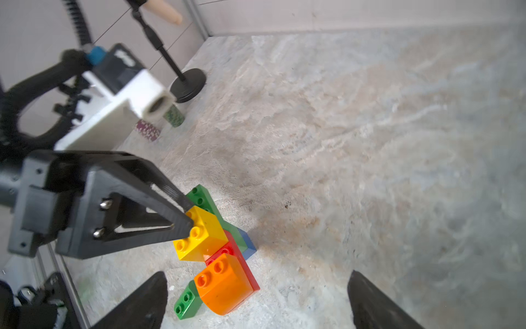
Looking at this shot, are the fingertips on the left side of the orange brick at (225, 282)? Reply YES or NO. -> NO
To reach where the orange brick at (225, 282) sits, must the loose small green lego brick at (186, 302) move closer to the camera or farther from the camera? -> closer
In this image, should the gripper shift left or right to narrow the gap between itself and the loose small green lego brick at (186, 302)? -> left
